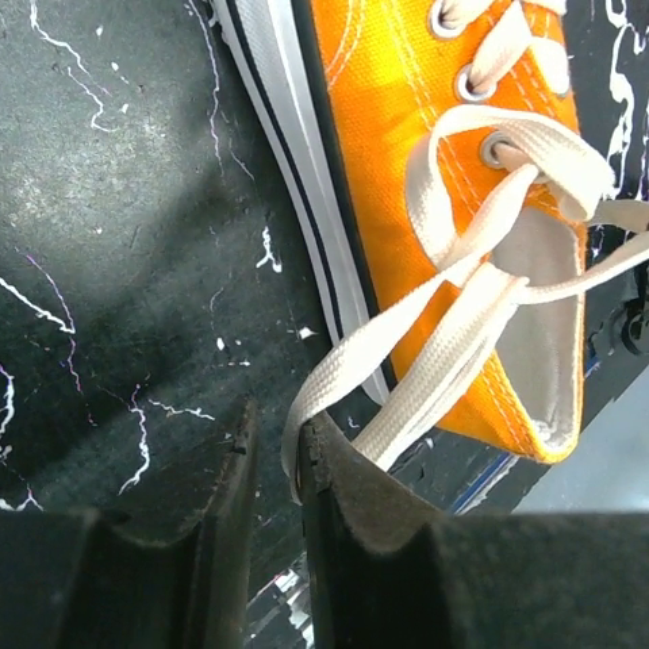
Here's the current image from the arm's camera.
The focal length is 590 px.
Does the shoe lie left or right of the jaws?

right

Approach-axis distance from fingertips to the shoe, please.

about 5.1 centimetres

